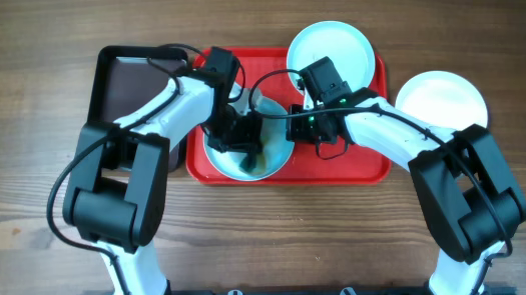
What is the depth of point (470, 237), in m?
0.48
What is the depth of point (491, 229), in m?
0.48
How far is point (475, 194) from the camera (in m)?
0.50
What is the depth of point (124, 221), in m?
0.48
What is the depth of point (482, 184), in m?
0.51
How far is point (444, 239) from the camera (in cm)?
50.5
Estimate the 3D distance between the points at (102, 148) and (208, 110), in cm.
20.0
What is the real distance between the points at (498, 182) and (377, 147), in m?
0.17
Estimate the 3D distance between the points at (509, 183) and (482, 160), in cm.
3.9
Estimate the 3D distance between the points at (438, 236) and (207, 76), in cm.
38.4
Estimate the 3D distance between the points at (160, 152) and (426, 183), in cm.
27.7
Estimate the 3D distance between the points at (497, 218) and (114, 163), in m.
0.43
